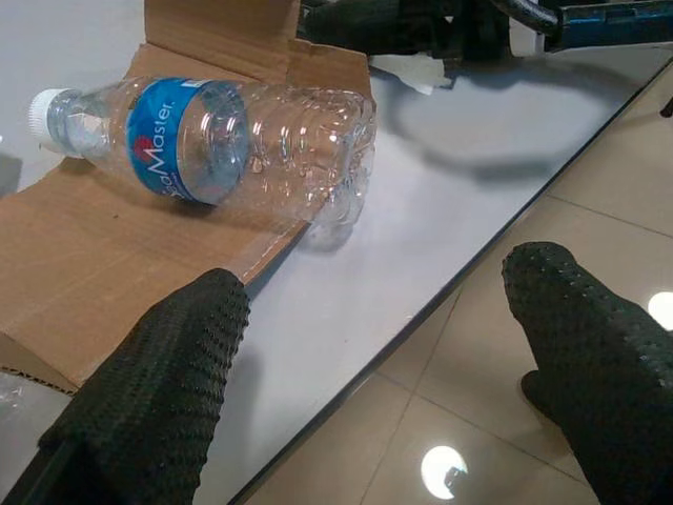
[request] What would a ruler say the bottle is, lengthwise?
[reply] 15.7 cm
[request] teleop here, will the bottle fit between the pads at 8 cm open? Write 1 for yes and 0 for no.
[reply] 1
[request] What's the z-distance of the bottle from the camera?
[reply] 16.3 cm
